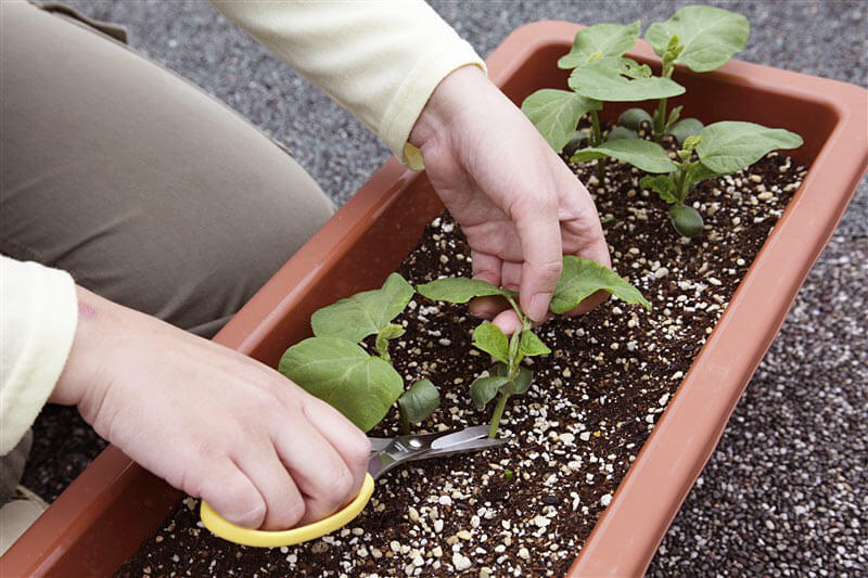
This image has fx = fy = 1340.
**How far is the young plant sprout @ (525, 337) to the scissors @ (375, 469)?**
10.5 centimetres

